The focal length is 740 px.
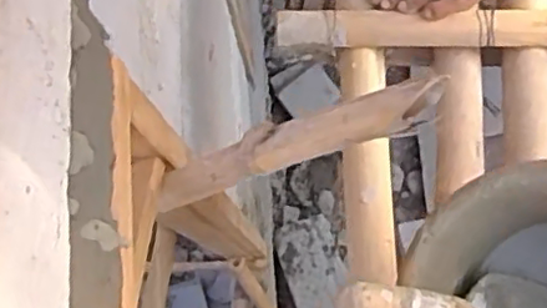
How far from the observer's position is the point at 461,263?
64.8 centimetres

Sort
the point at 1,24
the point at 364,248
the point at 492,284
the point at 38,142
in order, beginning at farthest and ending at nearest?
the point at 364,248 > the point at 492,284 > the point at 38,142 > the point at 1,24

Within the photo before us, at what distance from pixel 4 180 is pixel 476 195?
35.1cm

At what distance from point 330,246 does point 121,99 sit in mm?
2407

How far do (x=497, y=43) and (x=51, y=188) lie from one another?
21.29 inches

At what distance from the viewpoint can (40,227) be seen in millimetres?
442

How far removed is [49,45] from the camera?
47.2 cm

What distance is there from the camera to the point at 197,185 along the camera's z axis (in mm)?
697

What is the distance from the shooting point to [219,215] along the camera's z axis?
128.8 centimetres

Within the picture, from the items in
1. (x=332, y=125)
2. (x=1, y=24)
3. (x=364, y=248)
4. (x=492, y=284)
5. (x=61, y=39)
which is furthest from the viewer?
(x=364, y=248)

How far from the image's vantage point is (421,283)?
600 mm

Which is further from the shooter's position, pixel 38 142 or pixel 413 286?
pixel 413 286

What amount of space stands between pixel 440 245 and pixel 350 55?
317 mm

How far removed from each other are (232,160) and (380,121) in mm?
163

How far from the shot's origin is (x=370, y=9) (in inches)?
33.28

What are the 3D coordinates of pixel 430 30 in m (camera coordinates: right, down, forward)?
(0.178, -0.140, 0.836)

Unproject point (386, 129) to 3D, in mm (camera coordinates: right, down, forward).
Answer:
(80, -18, 522)

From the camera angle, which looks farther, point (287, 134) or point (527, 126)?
point (527, 126)

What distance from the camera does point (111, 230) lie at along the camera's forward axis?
0.53 m

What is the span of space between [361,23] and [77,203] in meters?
0.45

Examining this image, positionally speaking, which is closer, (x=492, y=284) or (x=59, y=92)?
(x=59, y=92)

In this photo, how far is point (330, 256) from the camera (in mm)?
2933

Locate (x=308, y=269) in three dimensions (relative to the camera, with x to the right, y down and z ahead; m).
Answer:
(0.136, 0.445, 2.865)
